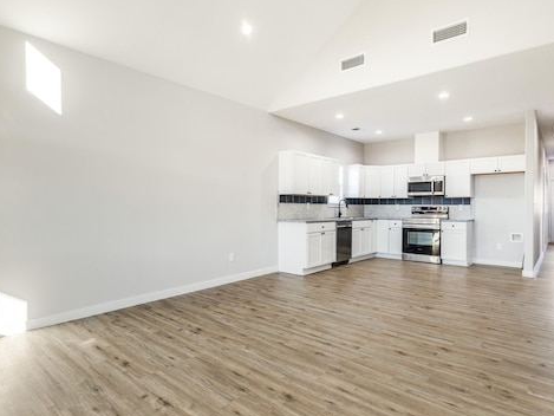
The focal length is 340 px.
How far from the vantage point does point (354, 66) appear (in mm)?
4687

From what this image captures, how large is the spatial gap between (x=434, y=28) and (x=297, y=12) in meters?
1.62

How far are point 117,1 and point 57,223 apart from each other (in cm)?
226

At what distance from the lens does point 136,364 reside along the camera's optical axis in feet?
8.38

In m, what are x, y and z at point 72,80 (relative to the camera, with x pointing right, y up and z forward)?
(-2.14, 1.33, 3.58)

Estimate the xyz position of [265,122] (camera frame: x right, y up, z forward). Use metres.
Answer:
(-0.20, 1.47, 5.83)

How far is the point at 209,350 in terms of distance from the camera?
9.17 ft

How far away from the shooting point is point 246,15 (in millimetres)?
3939

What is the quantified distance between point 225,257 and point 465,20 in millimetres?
4241

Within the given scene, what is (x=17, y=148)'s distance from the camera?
127 inches

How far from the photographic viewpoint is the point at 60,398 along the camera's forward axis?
2102 mm

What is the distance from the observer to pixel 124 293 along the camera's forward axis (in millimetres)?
3993

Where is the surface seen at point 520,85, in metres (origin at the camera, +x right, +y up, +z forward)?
(3.16, 1.59, 4.41)

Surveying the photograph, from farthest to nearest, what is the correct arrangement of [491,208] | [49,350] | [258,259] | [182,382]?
1. [491,208]
2. [258,259]
3. [49,350]
4. [182,382]

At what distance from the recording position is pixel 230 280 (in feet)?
17.1

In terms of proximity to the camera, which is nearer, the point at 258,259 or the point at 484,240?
the point at 258,259

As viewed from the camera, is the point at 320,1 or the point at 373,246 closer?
the point at 320,1

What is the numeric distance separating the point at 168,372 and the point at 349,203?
246 inches

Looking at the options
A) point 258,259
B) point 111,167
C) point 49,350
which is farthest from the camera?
point 258,259

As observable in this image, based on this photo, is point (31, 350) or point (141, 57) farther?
point (141, 57)

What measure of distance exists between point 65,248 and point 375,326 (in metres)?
3.24

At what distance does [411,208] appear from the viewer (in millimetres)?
7697

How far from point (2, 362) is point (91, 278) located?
1170mm
